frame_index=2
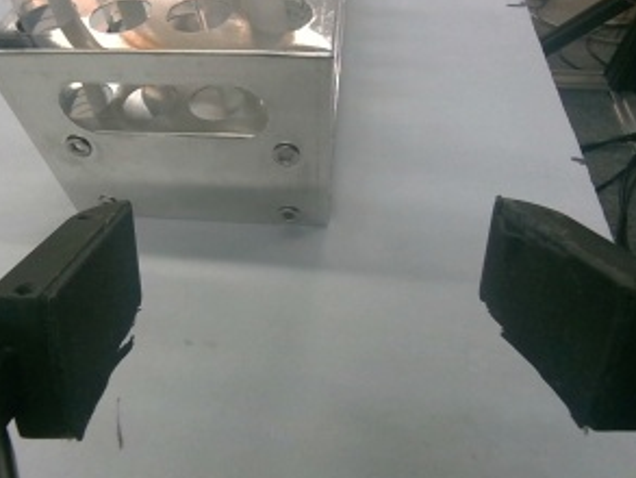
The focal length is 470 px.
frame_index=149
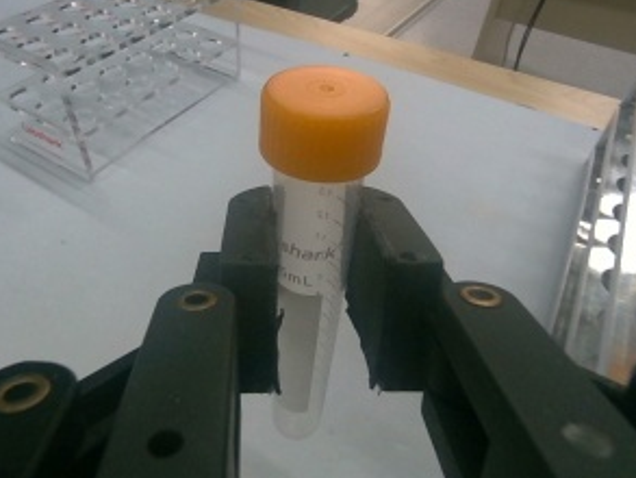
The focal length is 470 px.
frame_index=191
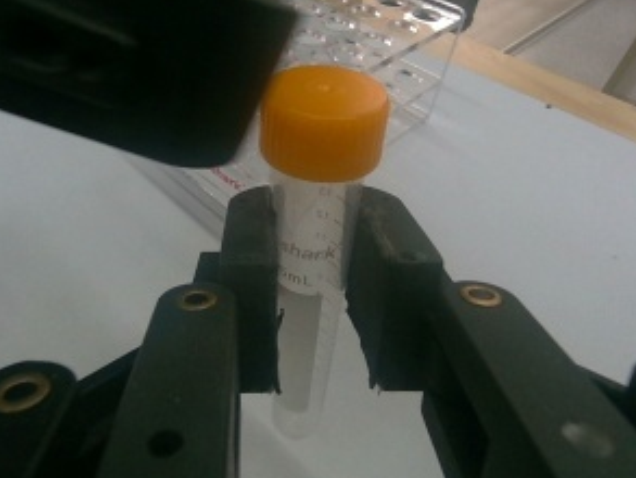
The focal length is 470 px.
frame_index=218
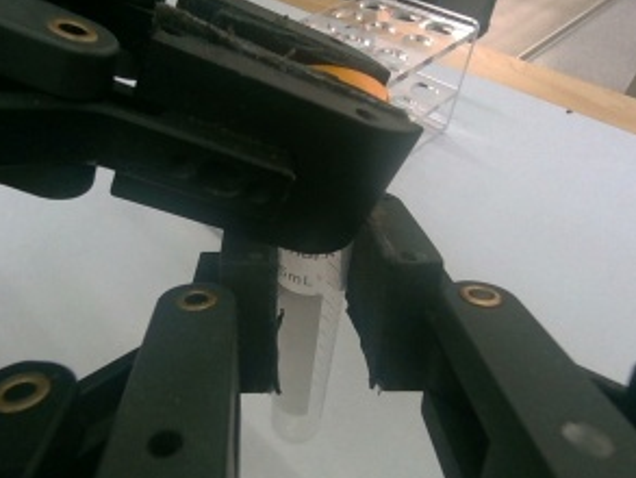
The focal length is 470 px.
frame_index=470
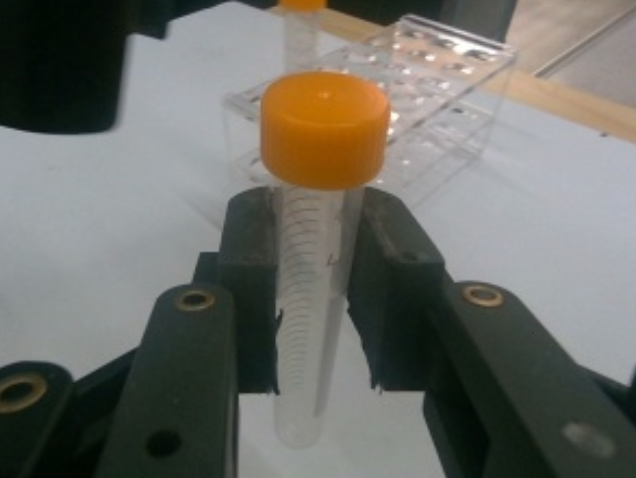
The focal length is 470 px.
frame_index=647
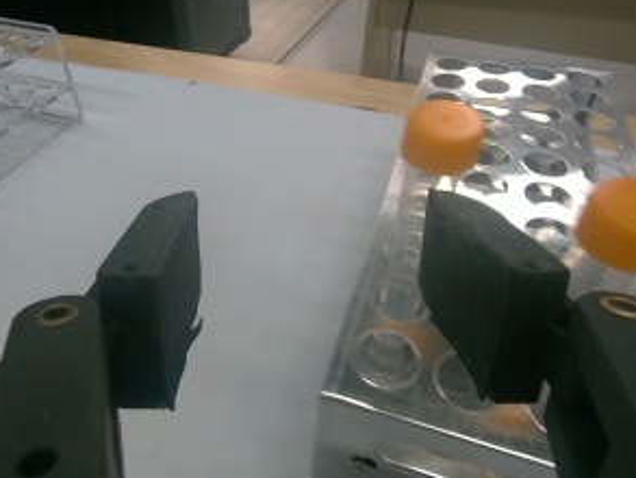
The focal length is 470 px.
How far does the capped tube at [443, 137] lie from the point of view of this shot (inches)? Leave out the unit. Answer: 4.9
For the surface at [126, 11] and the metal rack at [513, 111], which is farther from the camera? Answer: surface at [126, 11]
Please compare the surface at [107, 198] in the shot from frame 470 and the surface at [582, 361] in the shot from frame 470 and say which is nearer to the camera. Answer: surface at [582, 361] in the shot from frame 470
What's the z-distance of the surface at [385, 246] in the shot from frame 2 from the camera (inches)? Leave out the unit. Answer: 6.9
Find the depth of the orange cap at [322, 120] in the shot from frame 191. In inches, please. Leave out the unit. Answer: 2.6
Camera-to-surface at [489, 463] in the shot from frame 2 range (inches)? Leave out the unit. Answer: 5.3
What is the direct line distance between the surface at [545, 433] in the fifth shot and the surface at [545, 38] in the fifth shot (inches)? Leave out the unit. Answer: 102.5
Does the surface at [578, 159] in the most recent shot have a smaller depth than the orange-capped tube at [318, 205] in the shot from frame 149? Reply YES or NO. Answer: NO
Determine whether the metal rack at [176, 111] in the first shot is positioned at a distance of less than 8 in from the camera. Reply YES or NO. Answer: YES
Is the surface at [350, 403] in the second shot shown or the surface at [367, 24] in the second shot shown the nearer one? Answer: surface at [350, 403] in the second shot shown
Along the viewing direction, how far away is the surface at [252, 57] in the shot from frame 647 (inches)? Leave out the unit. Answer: 80.8
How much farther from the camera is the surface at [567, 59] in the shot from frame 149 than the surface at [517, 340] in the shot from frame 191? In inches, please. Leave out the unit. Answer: 76.5
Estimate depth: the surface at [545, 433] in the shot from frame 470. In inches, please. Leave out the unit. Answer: 2.0
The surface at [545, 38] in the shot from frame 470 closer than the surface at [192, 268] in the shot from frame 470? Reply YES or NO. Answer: NO
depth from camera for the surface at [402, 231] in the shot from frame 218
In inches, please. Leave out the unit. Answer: 3.9
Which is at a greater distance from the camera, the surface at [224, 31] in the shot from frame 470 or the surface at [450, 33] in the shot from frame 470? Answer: surface at [224, 31] in the shot from frame 470
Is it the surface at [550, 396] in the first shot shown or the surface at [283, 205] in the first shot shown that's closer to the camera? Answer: surface at [550, 396] in the first shot shown
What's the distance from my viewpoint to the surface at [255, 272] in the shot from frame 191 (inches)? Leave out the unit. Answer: 3.0
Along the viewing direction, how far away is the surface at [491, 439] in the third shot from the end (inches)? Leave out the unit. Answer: 2.7
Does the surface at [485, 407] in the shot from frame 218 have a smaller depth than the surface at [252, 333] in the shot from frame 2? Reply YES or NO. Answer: YES
